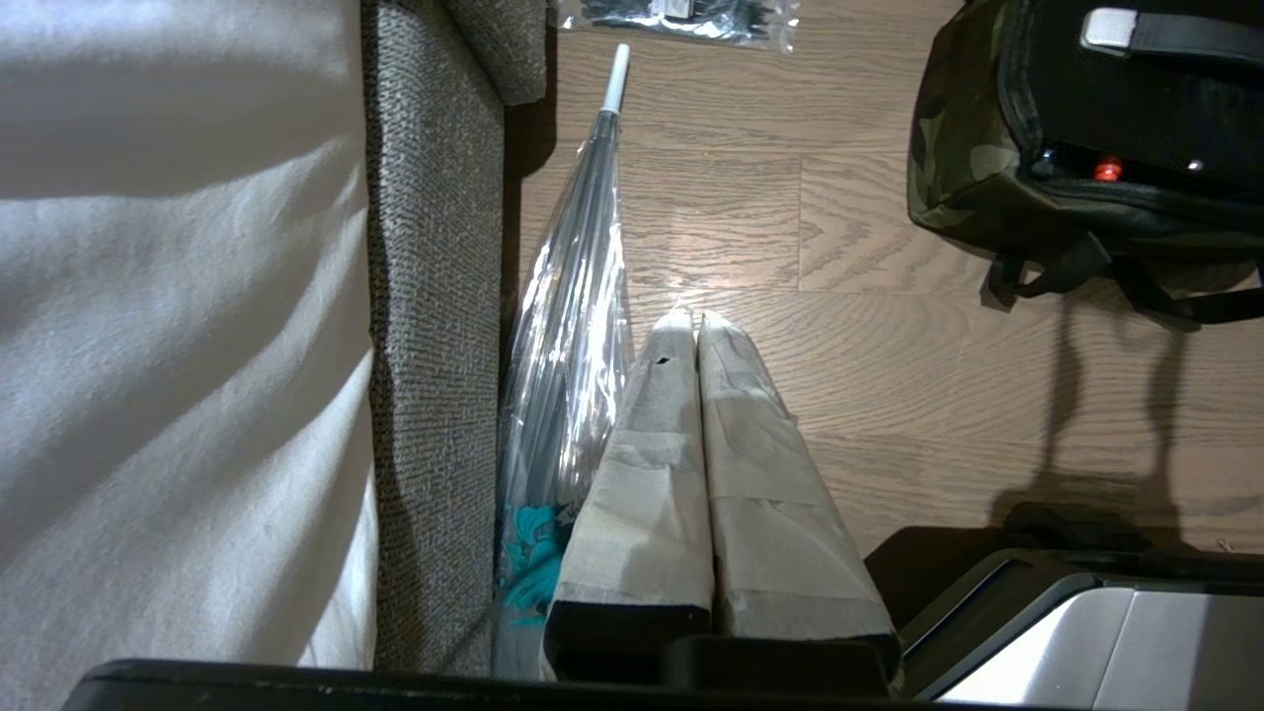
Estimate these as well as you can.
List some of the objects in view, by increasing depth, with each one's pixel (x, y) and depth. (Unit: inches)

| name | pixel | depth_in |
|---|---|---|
| white blanket | [186, 347] | 6.5 |
| gray fabric sofa | [440, 77] | 13.3 |
| camouflage bag | [978, 149] | 18.7 |
| clear plastic umbrella | [571, 355] | 21.9 |

